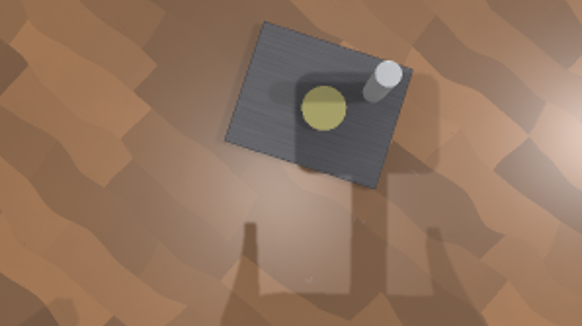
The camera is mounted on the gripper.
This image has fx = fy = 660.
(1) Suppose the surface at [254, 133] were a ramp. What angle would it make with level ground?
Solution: ~0 deg
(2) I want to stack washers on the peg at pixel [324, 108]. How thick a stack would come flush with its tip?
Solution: ~0.7 centimeters
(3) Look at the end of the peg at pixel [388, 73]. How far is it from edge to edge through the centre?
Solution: ~1.0 centimeters
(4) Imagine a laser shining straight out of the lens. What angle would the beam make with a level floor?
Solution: ~88 deg
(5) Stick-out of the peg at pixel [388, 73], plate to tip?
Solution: ~6.8 centimeters
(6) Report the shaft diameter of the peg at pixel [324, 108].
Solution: ~2.1 centimeters
